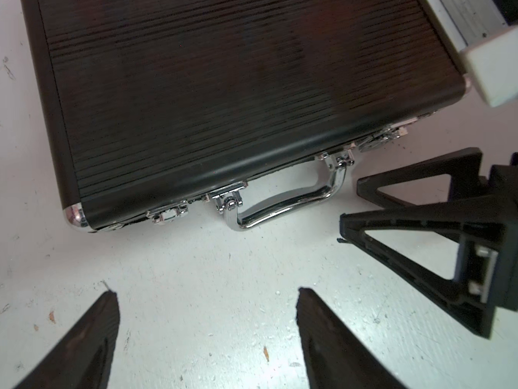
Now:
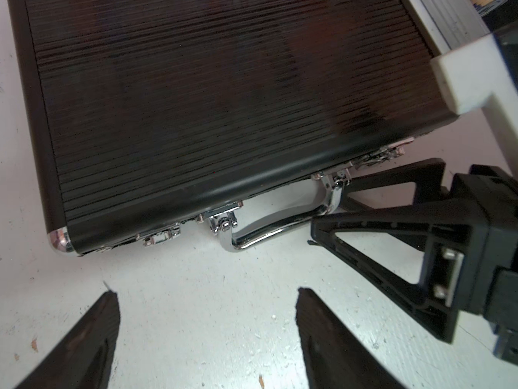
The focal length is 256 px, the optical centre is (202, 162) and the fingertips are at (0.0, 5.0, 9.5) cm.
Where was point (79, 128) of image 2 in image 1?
[90, 110]
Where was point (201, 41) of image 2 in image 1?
[206, 25]
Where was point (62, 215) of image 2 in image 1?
[76, 192]
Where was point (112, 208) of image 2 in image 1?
[123, 185]
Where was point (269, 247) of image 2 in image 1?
[273, 226]
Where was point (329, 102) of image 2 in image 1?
[332, 83]
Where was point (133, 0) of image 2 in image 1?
out of view
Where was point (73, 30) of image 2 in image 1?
[81, 15]
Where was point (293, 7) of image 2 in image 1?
out of view
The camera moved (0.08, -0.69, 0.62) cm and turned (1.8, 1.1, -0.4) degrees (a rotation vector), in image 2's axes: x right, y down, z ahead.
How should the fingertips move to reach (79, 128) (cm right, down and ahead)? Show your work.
In image 1: (90, 110)
Lens distortion: small, but non-square pixels can throw off triangulation
Estimated depth: about 15.6 cm
Right of the camera: about -7.5 cm
Down from the camera: about -1.9 cm
Offset = (right, down, depth) - fingertips = (-7.5, -1.9, 15.6) - (0.0, 5.0, 9.5) = (-7.5, -6.9, 6.1) cm
If I closed now, would that point be between the fingertips? no
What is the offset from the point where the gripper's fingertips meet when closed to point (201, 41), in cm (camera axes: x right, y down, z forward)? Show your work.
In image 1: (206, 25)
Lens distortion: small
With the camera's turn undone = (206, 25) rotated by (-1.8, -1.1, 0.4) degrees = (202, 35)
Disparity in y = 35 - 41 = -6 px, too small to triangulate
Estimated depth: about 18.0 cm
Right of the camera: about -0.1 cm
Down from the camera: about -8.0 cm
Offset = (right, down, depth) - fingertips = (-0.1, -8.0, 18.0) - (0.0, 5.0, 9.5) = (-0.1, -13.0, 8.5) cm
If I closed now, would that point be between the fingertips? no
